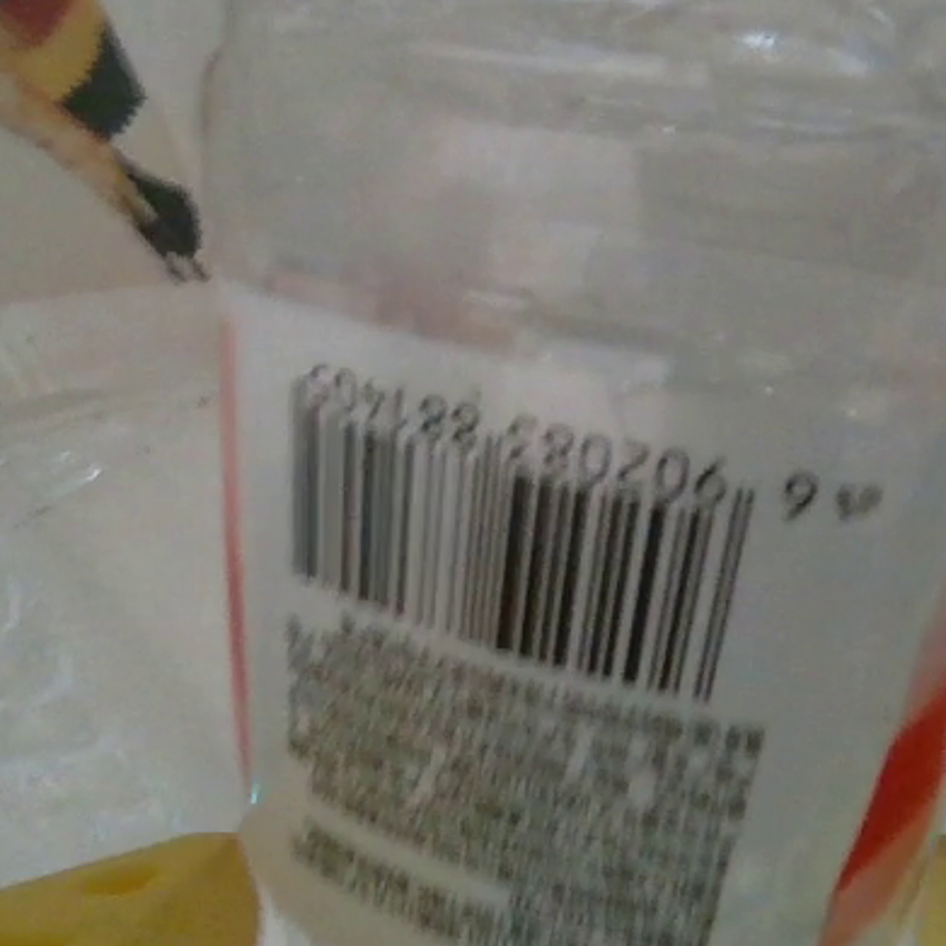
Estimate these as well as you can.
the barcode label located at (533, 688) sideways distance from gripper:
left: 0.4 centimeters
